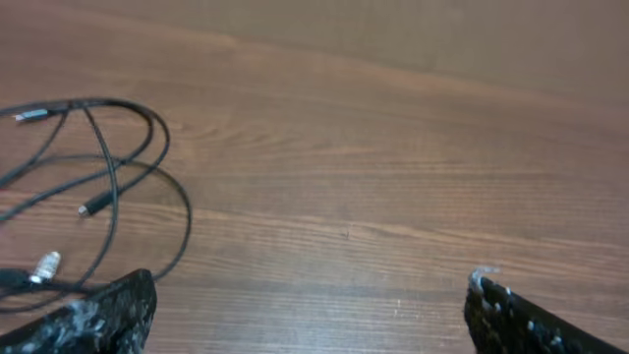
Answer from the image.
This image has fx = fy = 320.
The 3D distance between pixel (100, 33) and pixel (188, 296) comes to 0.45 m.
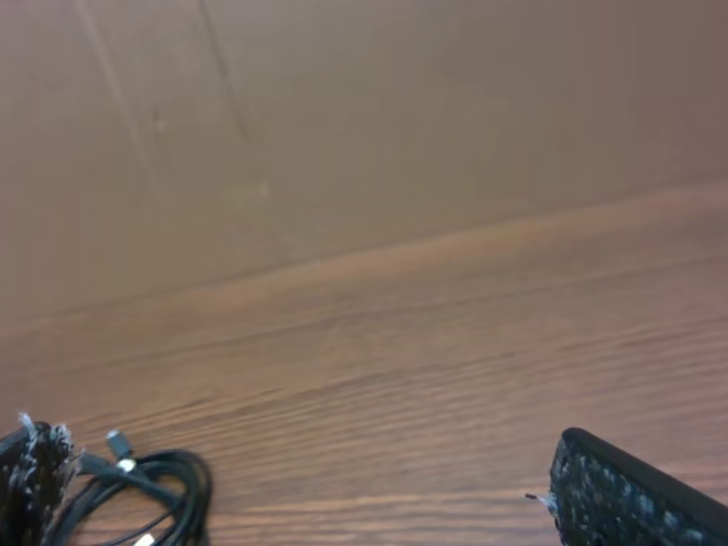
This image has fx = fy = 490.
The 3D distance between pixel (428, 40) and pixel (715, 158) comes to 0.35 m.
